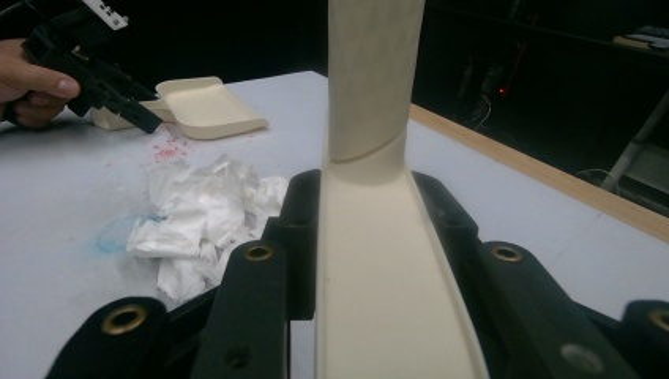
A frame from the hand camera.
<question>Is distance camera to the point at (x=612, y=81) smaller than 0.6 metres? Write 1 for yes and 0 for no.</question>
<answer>0</answer>
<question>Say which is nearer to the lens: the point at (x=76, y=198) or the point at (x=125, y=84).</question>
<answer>point at (x=76, y=198)</answer>
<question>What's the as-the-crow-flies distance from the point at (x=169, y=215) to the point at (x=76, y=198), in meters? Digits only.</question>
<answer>0.113</answer>
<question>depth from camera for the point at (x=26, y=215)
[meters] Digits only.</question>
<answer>0.277</answer>
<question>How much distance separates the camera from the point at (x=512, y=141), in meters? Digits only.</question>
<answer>1.802</answer>
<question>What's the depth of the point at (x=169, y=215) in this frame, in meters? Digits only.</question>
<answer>0.257</answer>
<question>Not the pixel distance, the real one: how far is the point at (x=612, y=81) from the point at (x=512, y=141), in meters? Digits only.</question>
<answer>0.518</answer>
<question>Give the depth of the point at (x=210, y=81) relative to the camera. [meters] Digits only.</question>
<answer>0.538</answer>
